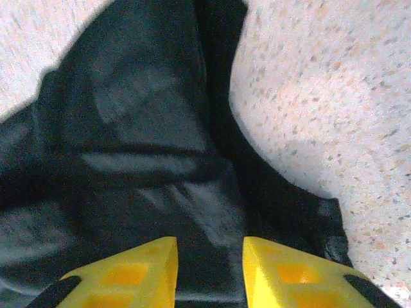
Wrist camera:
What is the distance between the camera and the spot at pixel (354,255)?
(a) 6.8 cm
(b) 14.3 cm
b
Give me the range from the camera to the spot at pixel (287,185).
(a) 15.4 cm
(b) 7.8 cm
a
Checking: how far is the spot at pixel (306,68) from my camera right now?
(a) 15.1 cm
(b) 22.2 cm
a
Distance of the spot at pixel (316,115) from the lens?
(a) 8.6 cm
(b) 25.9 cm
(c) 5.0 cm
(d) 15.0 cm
d
